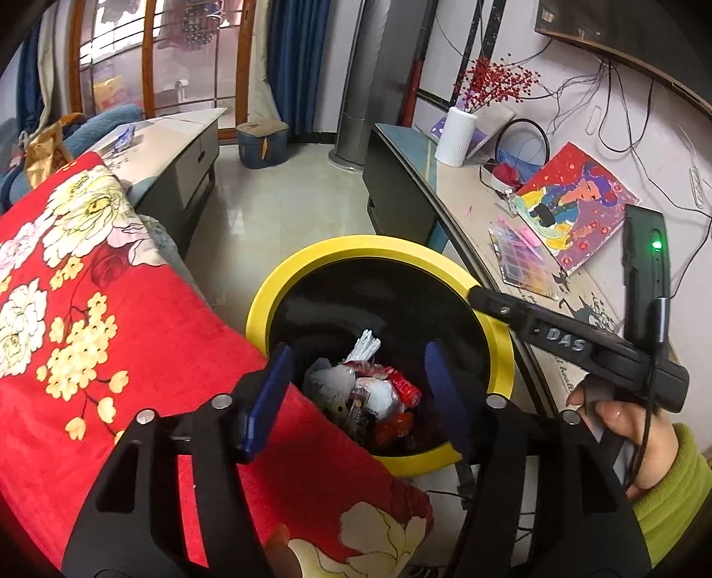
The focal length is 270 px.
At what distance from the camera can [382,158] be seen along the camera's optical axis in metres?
0.95

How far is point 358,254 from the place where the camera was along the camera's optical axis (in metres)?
0.33

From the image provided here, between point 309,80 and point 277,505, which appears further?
point 309,80

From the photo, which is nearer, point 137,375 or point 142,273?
point 137,375

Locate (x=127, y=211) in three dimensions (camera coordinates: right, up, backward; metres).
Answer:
(-0.255, 0.081, -0.220)

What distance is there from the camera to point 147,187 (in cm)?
51.8

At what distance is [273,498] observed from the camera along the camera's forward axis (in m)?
0.10

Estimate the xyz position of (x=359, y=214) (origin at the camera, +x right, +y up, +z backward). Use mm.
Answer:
(21, 335, -1297)

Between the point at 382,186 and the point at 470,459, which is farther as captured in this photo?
the point at 382,186

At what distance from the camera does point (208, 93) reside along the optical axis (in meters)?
1.49

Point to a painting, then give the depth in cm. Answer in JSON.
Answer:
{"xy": [574, 205], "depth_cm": 51.7}

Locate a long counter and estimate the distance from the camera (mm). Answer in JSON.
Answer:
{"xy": [472, 214], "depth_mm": 605}

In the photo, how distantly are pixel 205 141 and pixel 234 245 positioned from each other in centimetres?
50.8

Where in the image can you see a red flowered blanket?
(89, 311)

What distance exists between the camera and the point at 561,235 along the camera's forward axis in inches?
21.34

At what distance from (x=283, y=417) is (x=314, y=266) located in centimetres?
19.9

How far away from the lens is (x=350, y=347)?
17.11 inches

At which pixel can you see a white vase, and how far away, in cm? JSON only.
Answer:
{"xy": [455, 137], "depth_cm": 73.1}

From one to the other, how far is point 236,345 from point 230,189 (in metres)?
1.38

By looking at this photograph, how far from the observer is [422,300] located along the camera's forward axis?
0.36 m

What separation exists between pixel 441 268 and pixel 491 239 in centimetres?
29.5
